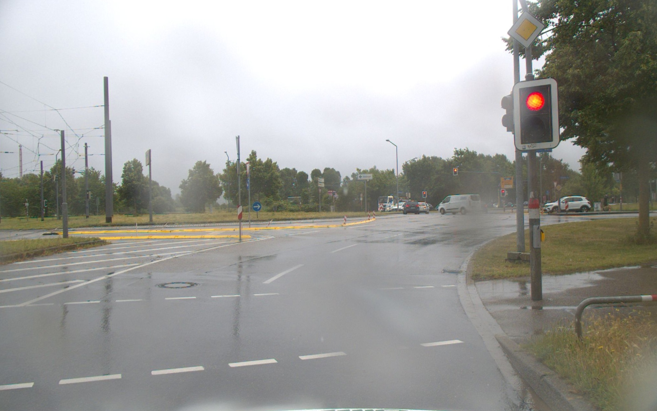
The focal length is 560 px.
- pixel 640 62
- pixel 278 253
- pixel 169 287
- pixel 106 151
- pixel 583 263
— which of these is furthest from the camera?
pixel 106 151

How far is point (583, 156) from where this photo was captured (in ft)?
83.6

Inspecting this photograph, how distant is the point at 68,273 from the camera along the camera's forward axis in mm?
11551

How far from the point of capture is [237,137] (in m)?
20.8

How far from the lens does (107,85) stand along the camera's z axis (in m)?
34.6

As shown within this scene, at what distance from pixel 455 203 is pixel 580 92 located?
43697 millimetres

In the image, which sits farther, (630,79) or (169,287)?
(630,79)

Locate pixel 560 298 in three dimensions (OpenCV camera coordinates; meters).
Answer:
(3.53, 1.35, 8.45)

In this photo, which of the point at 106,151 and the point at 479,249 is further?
the point at 106,151

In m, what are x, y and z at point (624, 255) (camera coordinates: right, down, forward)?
(7.27, 1.17, 13.59)

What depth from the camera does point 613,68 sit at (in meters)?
14.6

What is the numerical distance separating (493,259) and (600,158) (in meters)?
15.0

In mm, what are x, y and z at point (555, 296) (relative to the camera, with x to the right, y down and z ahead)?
(3518, 1348, 8605)

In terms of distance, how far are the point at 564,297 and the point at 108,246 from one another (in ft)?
47.2

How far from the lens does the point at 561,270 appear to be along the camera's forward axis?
1139 cm

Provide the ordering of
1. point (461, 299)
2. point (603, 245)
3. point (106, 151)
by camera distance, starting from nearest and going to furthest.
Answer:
point (461, 299)
point (603, 245)
point (106, 151)

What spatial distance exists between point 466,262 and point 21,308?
9741 mm

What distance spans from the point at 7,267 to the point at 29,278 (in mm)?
2501

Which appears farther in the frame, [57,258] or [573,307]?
[57,258]

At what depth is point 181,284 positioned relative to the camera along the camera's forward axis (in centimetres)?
999

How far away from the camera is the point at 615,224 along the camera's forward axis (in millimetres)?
27432

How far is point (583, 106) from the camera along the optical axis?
54.3 ft

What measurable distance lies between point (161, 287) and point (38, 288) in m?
2.08
